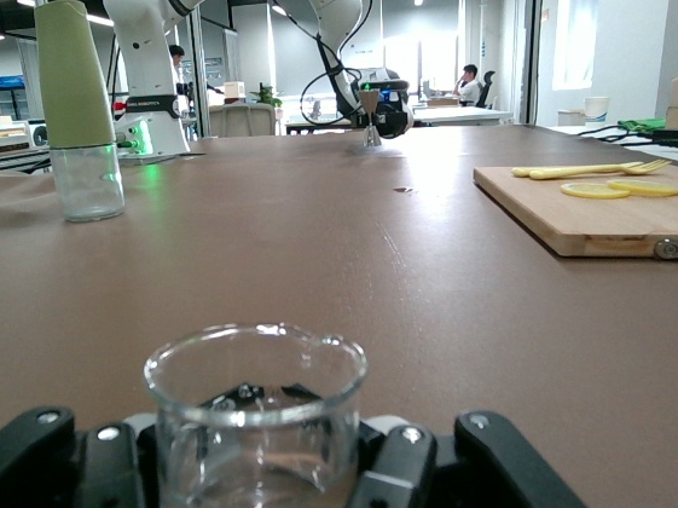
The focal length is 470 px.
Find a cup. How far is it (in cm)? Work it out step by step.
Location: (259, 422)
Endpoints: (157, 416), (358, 416)
Apparent size = 358 - 157 = 201 px
Actual size ≈ 4.9 cm
Depth = focal length × actual size / apparent size = 470 × 4.9 / 201 = 11.5 cm
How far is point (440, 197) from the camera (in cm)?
54.6
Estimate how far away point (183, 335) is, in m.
0.25
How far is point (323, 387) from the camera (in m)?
0.18
